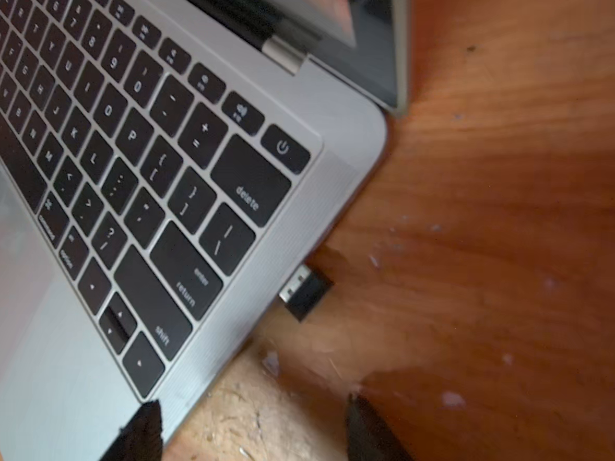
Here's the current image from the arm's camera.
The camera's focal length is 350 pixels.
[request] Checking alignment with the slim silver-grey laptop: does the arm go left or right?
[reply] left
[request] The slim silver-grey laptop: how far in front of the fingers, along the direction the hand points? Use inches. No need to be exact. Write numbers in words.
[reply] three inches
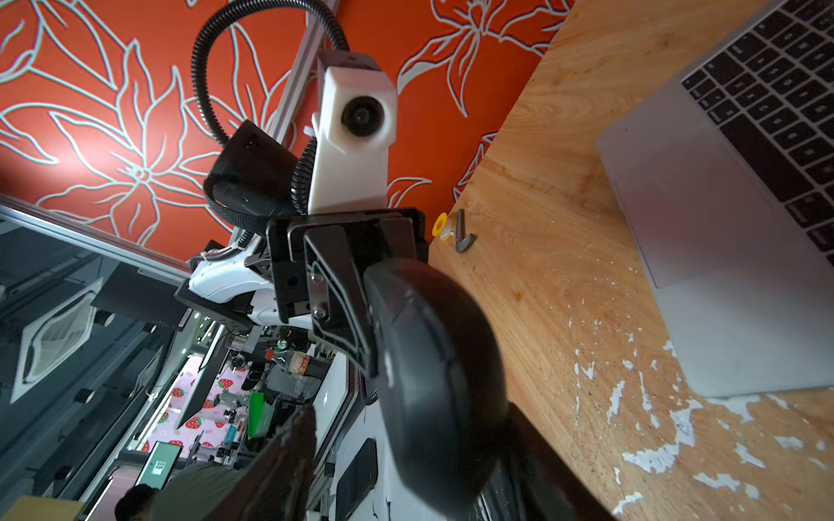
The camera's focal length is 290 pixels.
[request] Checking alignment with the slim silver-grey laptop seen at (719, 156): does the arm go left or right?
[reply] right
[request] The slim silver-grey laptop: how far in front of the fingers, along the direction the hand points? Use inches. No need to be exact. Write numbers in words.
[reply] eight inches
